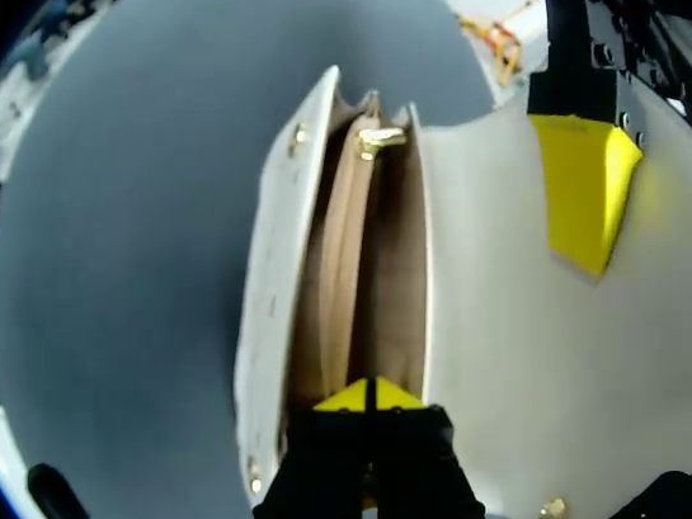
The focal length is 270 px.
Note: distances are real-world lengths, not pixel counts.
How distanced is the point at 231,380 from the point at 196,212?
121 millimetres

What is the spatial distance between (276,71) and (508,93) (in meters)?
3.010

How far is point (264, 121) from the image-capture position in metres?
0.206

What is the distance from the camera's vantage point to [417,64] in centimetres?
30.7

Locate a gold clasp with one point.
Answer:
(381, 140)

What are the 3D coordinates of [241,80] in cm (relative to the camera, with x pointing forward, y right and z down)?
(20.2, -10.2, -17.0)

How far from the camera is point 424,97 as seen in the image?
0.967 feet

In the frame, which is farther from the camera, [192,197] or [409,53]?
[409,53]

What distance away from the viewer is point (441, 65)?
333 mm

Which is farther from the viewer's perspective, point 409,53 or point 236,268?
point 409,53

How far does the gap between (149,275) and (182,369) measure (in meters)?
0.069

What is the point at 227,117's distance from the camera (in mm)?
193

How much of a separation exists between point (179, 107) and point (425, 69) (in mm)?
326

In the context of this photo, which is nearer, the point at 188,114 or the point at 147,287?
the point at 147,287

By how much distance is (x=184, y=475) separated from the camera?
0.425ft

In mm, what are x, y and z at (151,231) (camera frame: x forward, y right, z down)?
(158, -141, -23)

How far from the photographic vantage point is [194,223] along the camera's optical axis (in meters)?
0.173

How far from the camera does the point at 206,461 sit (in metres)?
0.141
